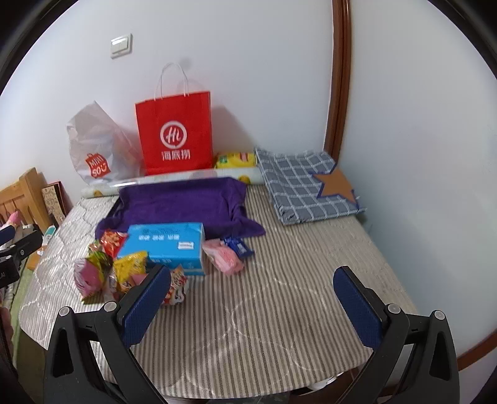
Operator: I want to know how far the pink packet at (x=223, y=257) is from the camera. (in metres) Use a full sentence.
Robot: The pink packet at (x=223, y=257) lies at roughly 0.306 m from the camera.
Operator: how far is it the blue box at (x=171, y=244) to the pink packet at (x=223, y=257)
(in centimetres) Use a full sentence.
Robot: The pink packet at (x=223, y=257) lies at a distance from the blue box at (x=171, y=244) of about 9.0 cm.
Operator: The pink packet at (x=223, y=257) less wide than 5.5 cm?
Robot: yes
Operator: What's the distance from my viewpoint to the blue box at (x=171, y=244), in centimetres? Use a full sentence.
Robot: From where the picture was taken, the blue box at (x=171, y=244) is about 29.4 cm away.
